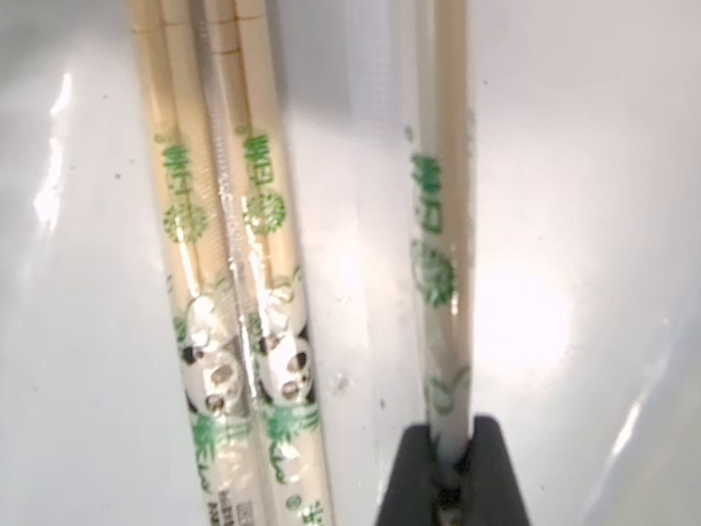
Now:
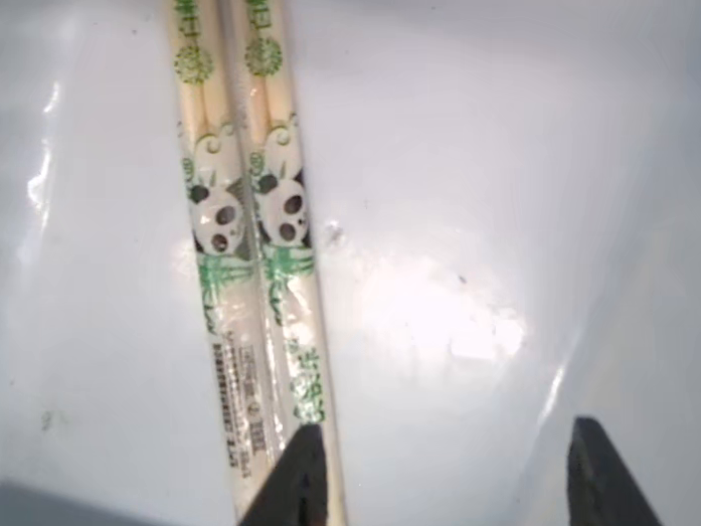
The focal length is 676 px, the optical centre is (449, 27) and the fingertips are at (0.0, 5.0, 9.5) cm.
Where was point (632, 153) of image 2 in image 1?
[672, 296]
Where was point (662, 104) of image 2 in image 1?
out of view
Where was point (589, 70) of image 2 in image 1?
[623, 201]
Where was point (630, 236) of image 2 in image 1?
[667, 380]
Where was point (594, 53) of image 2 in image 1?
[630, 185]
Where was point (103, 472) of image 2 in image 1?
out of view
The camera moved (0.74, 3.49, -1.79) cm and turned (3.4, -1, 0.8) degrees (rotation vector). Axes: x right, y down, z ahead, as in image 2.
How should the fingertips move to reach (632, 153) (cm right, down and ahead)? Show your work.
Same point in image 1: (672, 296)
Lens distortion: small
Corrected for the turn = (672, 296) rotated by (-3.4, 1, -0.8) degrees = (695, 342)
Parallax in y = 342 - 153 = 189 px
Pixels from centre = 342 - 27 = 315 px
Depth = (focal length × move down - pixels from centre × move ahead) / parallax = (676 × 3.49 - 315 × (-1.79)) / 189 = (2359.24 - (-563.85)) / 189 = 2923.09 / 189 = 15.5 cm
Right of the camera ≈ 4.2 cm
Down from the camera ≈ 2.7 cm
Offset = (right, down, depth) - fingertips = (4.2, 2.7, 15.5) - (0.0, 5.0, 9.5) = (4.2, -2.3, 6.0) cm
Between the fingers? no
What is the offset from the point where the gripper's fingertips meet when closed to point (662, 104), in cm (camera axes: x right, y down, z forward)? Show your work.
Same point in image 1: out of view, so can't triangulate
Depth ≈ 15.3 cm
Right of the camera = (x - centre x) × depth / focal length = (662 - 449) × 15.3 / 676 = 4.8 cm
Down from the camera = (y - centre y) × depth / focal length = (104 - 27) × 15.3 / 676 = 1.7 cm
Offset = (right, down, depth) - fingertips = (4.8, 1.7, 15.3) - (0.0, 5.0, 9.5) = (4.8, -3.3, 5.8) cm
Between the fingers? no
